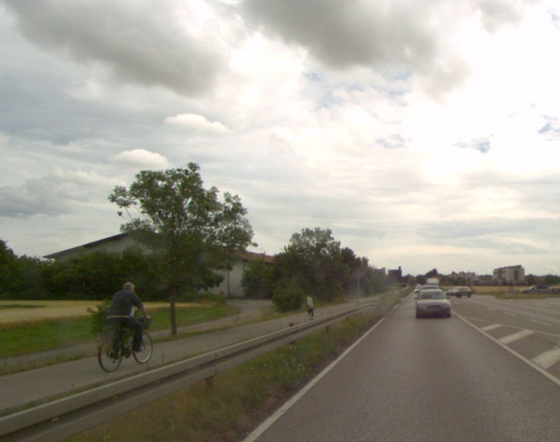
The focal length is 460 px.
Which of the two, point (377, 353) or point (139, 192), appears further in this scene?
point (139, 192)

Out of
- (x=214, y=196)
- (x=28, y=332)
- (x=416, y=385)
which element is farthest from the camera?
(x=28, y=332)

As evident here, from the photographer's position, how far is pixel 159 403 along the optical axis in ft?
15.8

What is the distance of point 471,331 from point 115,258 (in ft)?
178

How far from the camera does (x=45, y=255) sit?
78.2 metres

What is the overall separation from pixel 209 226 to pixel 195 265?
164cm

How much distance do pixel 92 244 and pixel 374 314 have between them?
61.8m

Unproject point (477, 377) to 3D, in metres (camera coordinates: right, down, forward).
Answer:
(3.47, 2.74, 7.30)

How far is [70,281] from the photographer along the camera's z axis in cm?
6191

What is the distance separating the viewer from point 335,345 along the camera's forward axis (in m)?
11.2

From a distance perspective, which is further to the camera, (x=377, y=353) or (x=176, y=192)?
(x=176, y=192)

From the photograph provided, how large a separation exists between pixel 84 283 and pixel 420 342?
5587 centimetres

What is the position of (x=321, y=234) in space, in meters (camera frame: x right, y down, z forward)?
(5.11, 1.47, 52.54)

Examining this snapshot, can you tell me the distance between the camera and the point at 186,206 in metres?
19.0

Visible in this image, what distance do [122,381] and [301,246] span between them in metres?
42.1

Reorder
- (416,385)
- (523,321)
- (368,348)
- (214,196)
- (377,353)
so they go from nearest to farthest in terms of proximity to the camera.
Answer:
(416,385) < (377,353) < (368,348) < (523,321) < (214,196)

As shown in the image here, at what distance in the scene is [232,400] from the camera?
617 centimetres

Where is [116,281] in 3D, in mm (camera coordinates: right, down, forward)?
(-17217, 7308, 59349)

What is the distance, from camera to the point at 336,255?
51533 millimetres

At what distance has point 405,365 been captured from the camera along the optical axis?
29.5 ft

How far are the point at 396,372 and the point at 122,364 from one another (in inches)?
229

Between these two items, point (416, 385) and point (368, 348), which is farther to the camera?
point (368, 348)

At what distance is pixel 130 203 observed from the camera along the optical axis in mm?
19030
